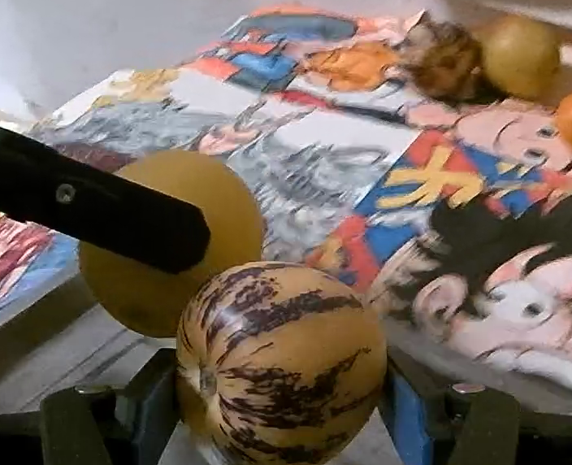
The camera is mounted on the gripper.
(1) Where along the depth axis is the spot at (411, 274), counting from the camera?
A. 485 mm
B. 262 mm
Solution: B. 262 mm
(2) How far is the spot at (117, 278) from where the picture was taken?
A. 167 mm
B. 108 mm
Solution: A. 167 mm
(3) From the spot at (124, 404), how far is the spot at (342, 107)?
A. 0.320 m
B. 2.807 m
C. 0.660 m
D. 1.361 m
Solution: A. 0.320 m
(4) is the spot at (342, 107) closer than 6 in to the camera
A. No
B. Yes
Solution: A. No
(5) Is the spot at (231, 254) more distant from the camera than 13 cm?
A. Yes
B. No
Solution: A. Yes
